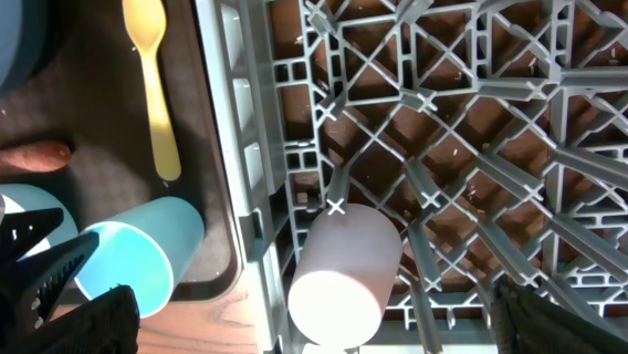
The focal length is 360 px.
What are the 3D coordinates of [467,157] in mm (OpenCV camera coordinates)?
(117, -15, 277)

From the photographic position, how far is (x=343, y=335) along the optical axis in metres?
0.214

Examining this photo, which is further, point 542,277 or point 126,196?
point 126,196

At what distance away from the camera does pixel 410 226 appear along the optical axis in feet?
0.931

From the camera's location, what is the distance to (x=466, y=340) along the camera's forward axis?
295 mm

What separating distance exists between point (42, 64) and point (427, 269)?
1.137 ft

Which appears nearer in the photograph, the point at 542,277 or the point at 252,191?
the point at 252,191

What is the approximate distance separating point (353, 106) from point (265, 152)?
78mm

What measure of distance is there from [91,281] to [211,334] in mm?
147

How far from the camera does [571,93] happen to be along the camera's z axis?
9.52 inches

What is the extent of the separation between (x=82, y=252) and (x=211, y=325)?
0.545 feet

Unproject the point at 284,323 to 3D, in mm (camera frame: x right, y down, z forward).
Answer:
(-21, 107, 258)

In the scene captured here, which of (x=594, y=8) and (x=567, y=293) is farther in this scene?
(x=567, y=293)

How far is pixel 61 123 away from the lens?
12.31 inches

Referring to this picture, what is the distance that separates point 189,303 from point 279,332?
0.476ft

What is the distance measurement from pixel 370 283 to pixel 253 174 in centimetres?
9.6

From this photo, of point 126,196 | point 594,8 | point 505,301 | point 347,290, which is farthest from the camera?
point 126,196

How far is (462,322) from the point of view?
0.309m

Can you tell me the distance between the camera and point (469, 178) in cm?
26.6

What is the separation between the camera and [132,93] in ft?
0.974

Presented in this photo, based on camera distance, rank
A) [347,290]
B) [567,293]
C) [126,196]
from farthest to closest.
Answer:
[126,196]
[567,293]
[347,290]

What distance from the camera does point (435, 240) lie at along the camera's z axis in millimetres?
301

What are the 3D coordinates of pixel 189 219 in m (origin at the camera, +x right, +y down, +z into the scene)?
(-0.103, 0.035, 0.293)
